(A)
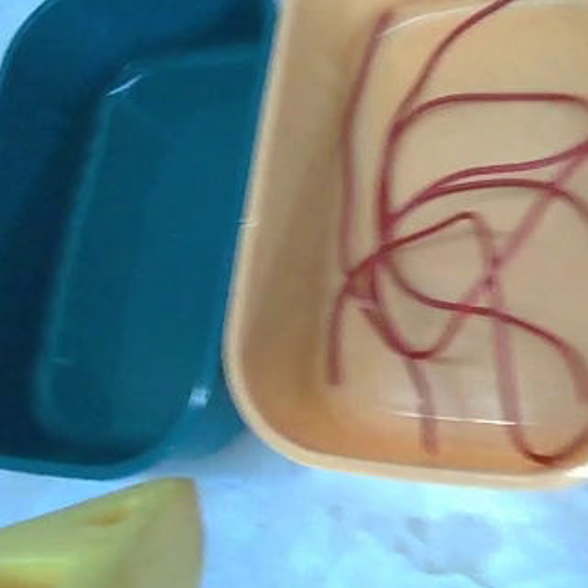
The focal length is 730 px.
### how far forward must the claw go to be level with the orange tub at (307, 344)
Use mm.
To be level with the orange tub at (307, 344), the gripper must still advance 201 millimeters.

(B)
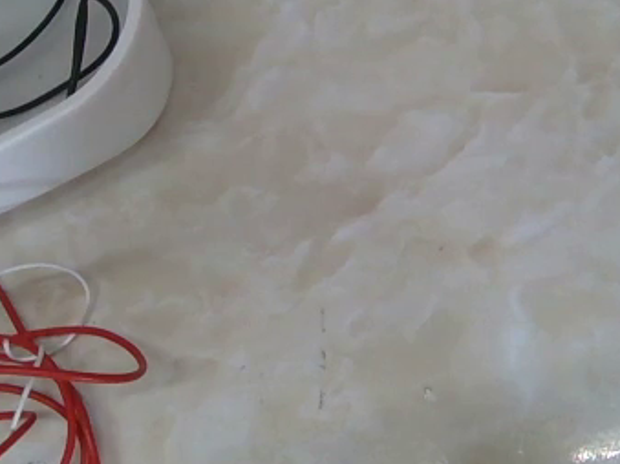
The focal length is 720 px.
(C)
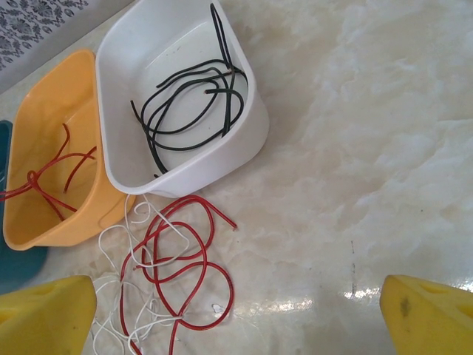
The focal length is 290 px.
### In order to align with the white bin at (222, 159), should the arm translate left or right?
Aligning the TCP with the white bin at (222, 159) requires a shift to the left.

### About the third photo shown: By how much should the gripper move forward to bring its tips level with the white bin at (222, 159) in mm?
Along the tool axis, the white bin at (222, 159) sits beyond the tool tip by 157 millimeters.

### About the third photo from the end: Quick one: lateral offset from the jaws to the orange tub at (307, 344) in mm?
Centering the tool tip on the orange tub at (307, 344) calls for a sideways translation of 39 millimeters to the left.

